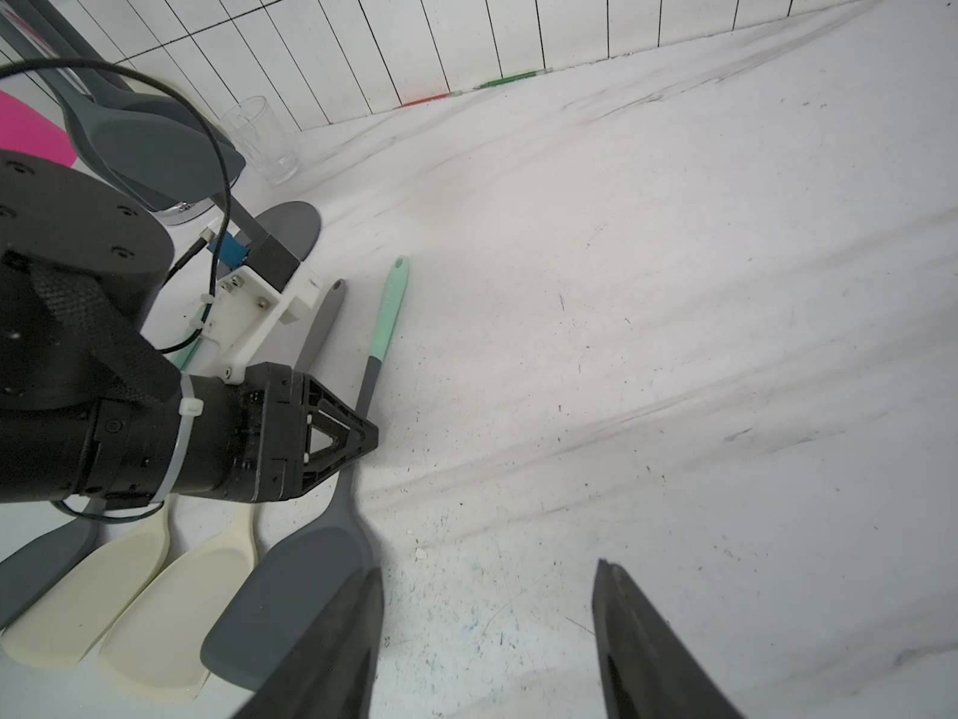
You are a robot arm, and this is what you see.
Q: How far sideways must you move the gripper to be aligned with the spatula @ (63, 625), in centimetres? Roughly is fine.
A: 29 centimeters left
Q: depth of the spatula @ (63, 625)
Report lengths in centimetres. Roughly is fine.
A: 27 centimeters
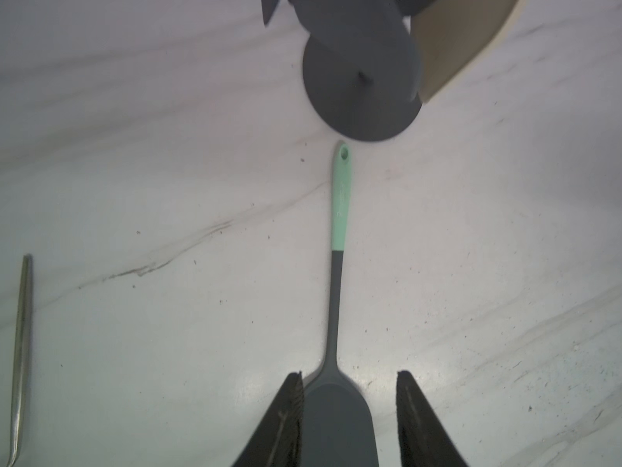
Q: How far sideways must you move the gripper to be aligned with the mint-handled spatula @ (337, 419), in centimetres? Roughly is fine.
A: 1 centimeter left
Q: depth of the mint-handled spatula @ (337, 419)
Report lengths in centimetres. Roughly is fine.
A: 26 centimeters
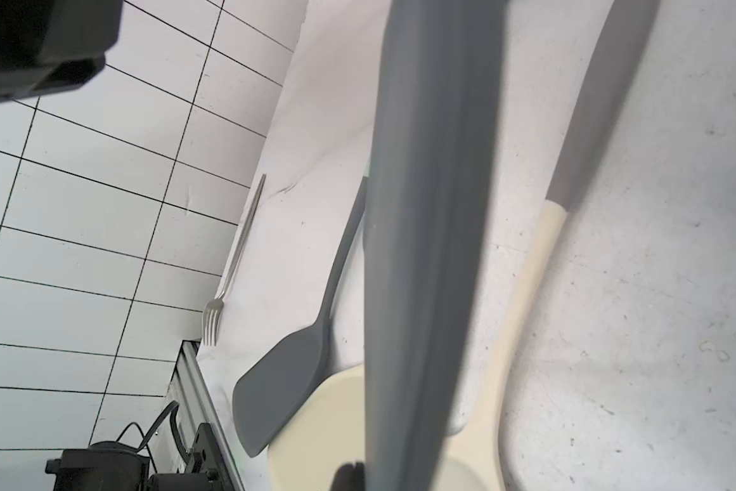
Q: How far sideways must you move the gripper to be aligned with the grey spatula @ (275, 387), in centimetres? Roughly is fine.
A: 8 centimeters left
Q: depth of the grey spatula @ (275, 387)
Report lengths in centimetres. Roughly is fine.
A: 34 centimeters
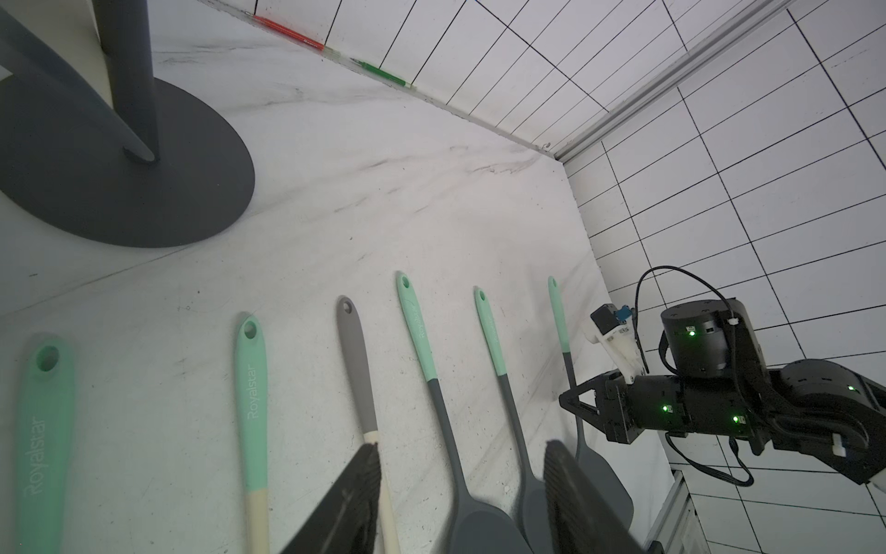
Q: How far sideways must you move the gripper to be aligned with the mint handle @ (404, 285), in centimetres? Roughly is fine.
A: 6 centimeters left
Q: depth of the mint handle @ (404, 285)
Report lengths in centimetres. Roughly is fine.
A: 34 centimeters
